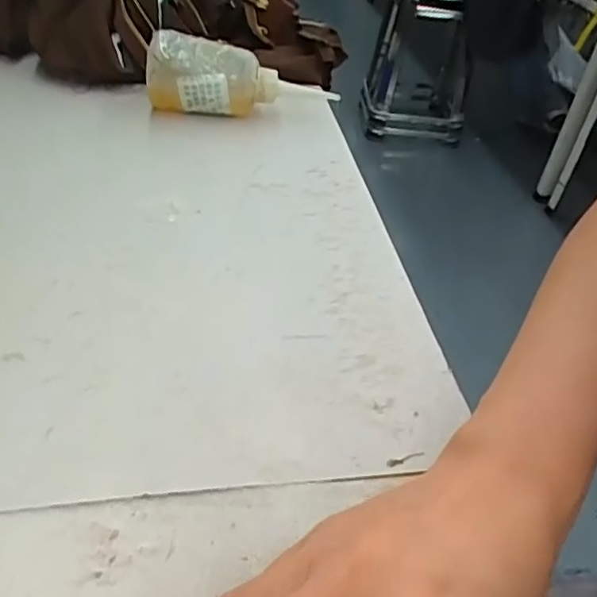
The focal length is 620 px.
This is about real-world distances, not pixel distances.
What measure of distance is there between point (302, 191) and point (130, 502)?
284mm

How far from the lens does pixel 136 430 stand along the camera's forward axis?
0.300m

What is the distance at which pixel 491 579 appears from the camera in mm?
194

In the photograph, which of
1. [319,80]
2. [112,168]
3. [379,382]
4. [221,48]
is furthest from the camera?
[319,80]

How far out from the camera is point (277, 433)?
0.990ft

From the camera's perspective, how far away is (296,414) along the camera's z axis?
31.2cm

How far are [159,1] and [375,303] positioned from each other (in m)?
0.384

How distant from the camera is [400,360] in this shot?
349 millimetres

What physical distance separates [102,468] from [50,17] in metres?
0.461

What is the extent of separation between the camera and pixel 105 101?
1.852 ft

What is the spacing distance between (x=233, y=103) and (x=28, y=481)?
1.267 ft

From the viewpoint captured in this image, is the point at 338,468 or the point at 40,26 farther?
the point at 40,26

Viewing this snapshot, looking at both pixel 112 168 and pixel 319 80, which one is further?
pixel 319 80

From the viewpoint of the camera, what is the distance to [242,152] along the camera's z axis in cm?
52.7

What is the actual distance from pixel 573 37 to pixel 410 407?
173.4 centimetres

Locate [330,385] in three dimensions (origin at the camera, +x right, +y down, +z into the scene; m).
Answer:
(0.017, 0.046, 0.330)

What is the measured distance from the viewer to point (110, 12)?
1.826ft

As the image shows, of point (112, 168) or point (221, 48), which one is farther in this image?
point (221, 48)

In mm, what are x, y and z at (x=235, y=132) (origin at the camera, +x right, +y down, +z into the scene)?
(-57, -150, 557)

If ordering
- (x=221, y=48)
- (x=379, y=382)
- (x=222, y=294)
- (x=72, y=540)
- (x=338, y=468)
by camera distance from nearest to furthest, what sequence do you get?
(x=72, y=540)
(x=338, y=468)
(x=379, y=382)
(x=222, y=294)
(x=221, y=48)

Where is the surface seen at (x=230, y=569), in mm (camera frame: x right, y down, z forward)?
(-28, 110, 252)

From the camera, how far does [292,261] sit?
0.417 m

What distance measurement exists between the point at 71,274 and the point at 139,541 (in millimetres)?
191
